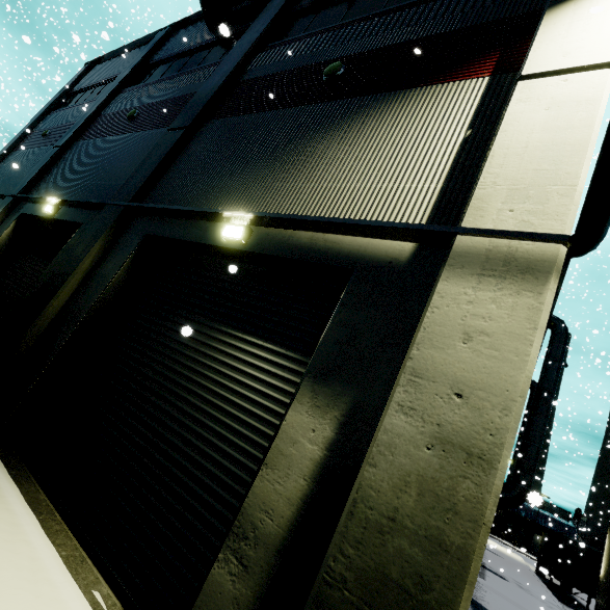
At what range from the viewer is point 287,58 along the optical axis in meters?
8.35

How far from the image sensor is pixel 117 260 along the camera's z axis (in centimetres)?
693

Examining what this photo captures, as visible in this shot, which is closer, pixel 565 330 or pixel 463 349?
pixel 463 349

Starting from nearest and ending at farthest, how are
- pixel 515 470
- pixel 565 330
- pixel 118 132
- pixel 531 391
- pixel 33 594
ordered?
pixel 33 594
pixel 118 132
pixel 515 470
pixel 565 330
pixel 531 391

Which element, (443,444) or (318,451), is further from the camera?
(318,451)

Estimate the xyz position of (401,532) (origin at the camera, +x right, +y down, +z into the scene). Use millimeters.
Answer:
(721, 1696, 2398)

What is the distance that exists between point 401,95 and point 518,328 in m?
4.58

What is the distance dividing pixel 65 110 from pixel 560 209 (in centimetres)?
2178

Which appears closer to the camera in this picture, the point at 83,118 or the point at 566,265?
the point at 566,265

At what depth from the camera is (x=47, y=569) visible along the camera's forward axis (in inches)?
134

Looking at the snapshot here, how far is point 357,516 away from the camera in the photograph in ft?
8.44

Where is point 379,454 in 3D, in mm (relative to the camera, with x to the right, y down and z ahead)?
(631, 1260, 2734)

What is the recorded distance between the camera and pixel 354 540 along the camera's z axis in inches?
98.4

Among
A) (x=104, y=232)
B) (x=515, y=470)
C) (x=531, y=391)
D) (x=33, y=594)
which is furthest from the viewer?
(x=531, y=391)

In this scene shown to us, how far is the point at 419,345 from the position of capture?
306 centimetres

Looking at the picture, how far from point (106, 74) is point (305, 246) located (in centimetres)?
1923

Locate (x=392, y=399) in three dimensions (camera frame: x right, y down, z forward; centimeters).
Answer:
(78, 85, 292)

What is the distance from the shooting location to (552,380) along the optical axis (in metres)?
20.1

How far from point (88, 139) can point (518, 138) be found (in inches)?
557

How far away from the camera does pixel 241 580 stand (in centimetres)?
290

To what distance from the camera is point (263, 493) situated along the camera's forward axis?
3.21 metres

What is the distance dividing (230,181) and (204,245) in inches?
59.6

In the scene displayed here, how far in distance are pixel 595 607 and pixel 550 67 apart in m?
5.34
